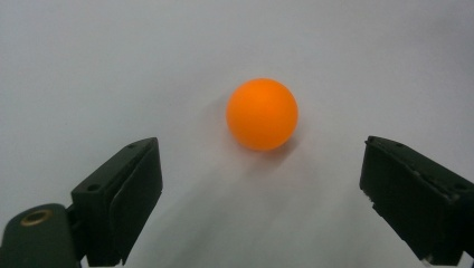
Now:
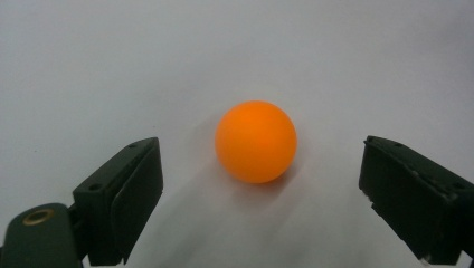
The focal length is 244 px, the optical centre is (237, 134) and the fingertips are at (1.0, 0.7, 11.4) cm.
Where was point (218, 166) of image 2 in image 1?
[228, 137]
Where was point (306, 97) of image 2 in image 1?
[307, 82]
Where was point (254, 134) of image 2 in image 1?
[261, 105]
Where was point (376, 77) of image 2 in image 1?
[372, 67]
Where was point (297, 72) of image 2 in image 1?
[299, 60]
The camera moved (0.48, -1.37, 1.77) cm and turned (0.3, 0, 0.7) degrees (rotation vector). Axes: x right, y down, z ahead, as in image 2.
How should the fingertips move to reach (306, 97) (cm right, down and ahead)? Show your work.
In image 1: (307, 82)
Lens distortion: small
With the camera's turn undone = (307, 82) rotated by (-0.3, 0, -0.7) degrees = (306, 82)
Disparity in y = 82 - 97 = -15 px
Pixels from centre = 82 - 134 = -52 px
Depth = (focal length * move down - pixels from centre * move ahead) / disparity = (244 * (-1.37) - (-52) * 1.77) / (-15) = (-334.28 - (-92.04)) / (-15) = -242.24 / (-15) = 16.1 cm
Right of the camera = (x - centre x) * depth / focal length = (306 - 237) * 16.1 / 244 = 4.6 cm
Down from the camera = (y - centre y) * depth / focal length = (97 - 134) * 16.1 / 244 = -2.4 cm
Offset = (right, down, depth) - fingertips = (4.6, -2.4, 16.1) - (1.0, 0.7, 11.4) = (3.6, -3.1, 4.7) cm
Is that point where the fingertips would close? no
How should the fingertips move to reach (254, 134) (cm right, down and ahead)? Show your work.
In image 1: (261, 105)
Lens distortion: small
With the camera's turn undone = (261, 105) rotated by (-0.3, 0, -0.7) degrees = (261, 106)
Disparity in y = 106 - 134 = -28 px
Pixels from centre = 106 - 134 = -28 px
Depth = (focal length * move down - pixels from centre * move ahead) / disparity = (244 * (-1.37) - (-28) * 1.77) / (-28) = (-334.28 - (-49.56)) / (-28) = -284.72 / (-28) = 10.2 cm
Right of the camera = (x - centre x) * depth / focal length = (254 - 237) * 10.2 / 244 = 0.7 cm
Down from the camera = (y - centre y) * depth / focal length = (134 - 134) * 10.2 / 244 = 0.0 cm
Offset = (right, down, depth) - fingertips = (0.7, 0.0, 10.2) - (1.0, 0.7, 11.4) = (-0.3, -0.7, -1.2) cm
Is that point where the fingertips would close? maybe
